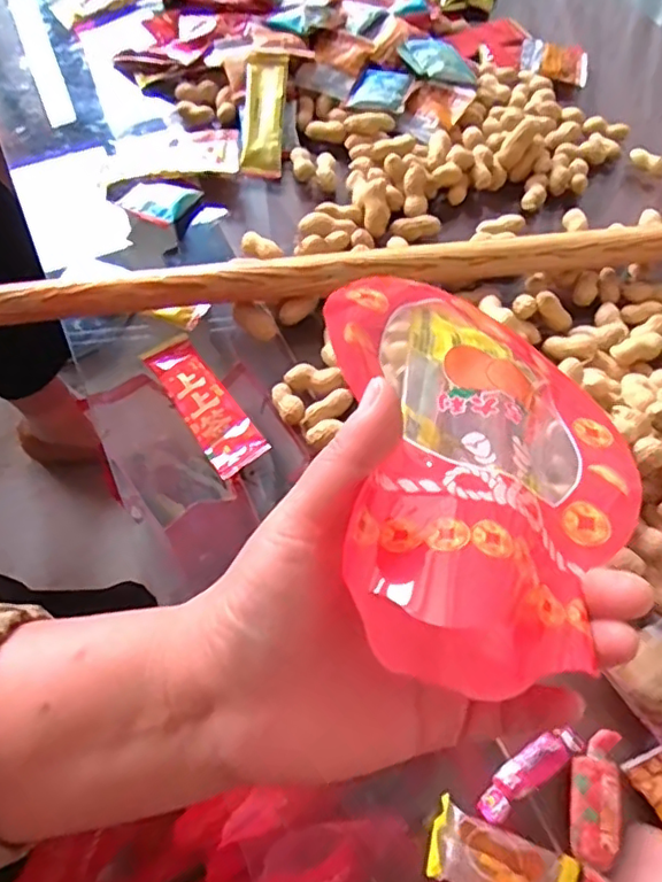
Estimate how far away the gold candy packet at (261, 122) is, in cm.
52.8
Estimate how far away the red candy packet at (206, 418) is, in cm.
41.6
